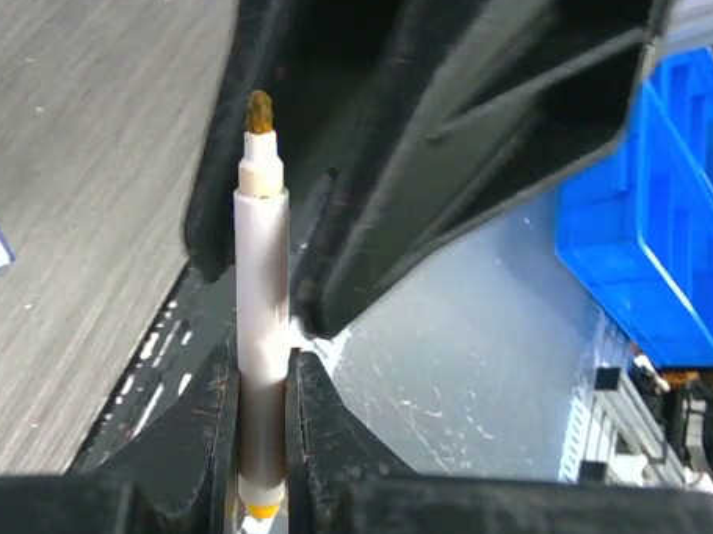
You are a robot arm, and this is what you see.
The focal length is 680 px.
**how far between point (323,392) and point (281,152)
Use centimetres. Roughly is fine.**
4

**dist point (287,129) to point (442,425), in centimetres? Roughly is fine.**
44

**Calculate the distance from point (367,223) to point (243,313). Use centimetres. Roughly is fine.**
3

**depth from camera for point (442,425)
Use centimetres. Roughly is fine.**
53

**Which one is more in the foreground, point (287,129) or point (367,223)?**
point (367,223)

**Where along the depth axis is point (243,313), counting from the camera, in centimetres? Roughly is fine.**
11

